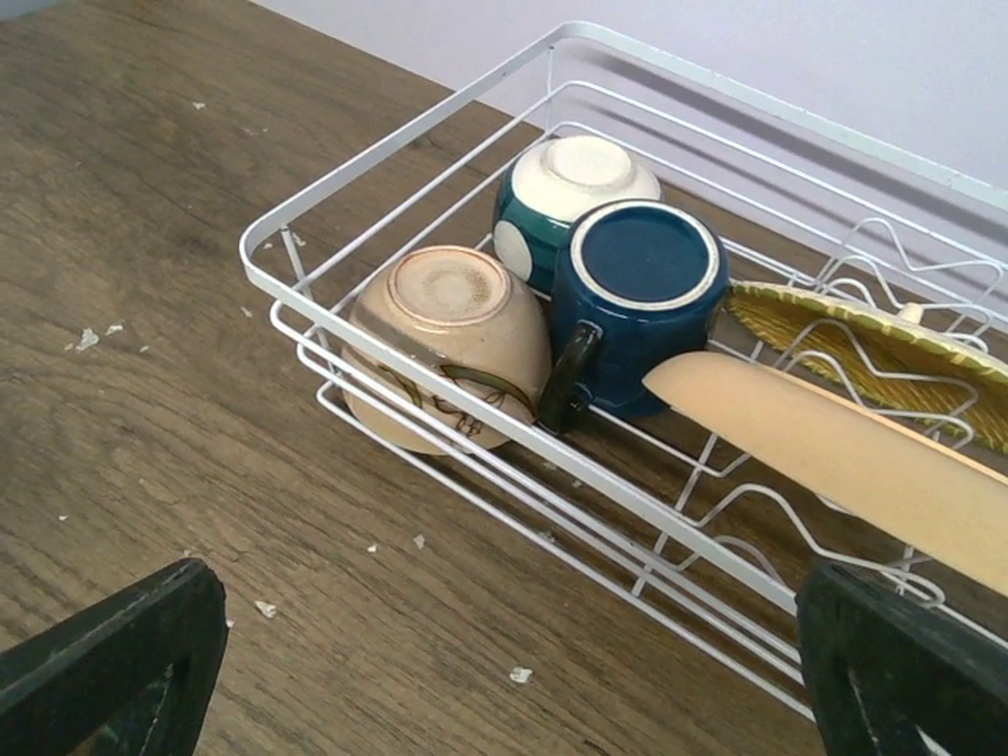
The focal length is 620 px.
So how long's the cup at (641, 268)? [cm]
11.6 cm.

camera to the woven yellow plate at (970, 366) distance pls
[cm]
21.7 cm.

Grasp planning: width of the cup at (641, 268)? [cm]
7.6 cm.

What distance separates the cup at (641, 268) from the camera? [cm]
28.9 cm.

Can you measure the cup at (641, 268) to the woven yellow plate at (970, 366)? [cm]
13.3 cm.

